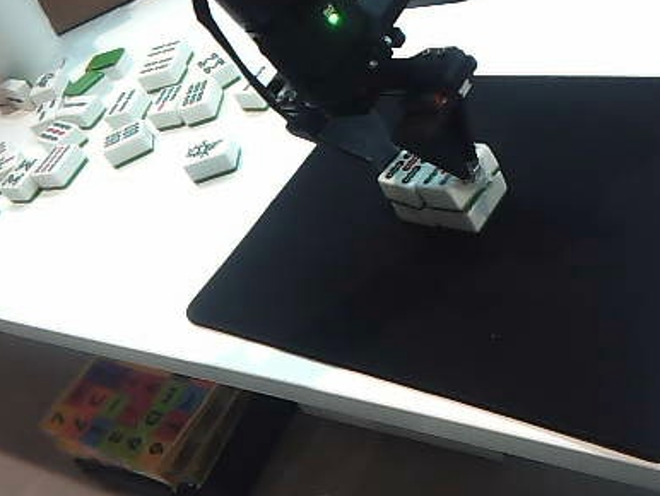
- pixel (214, 115) z distance from camera: 0.781 meters.
- depth of the black mat at (597, 252): 0.453 meters.
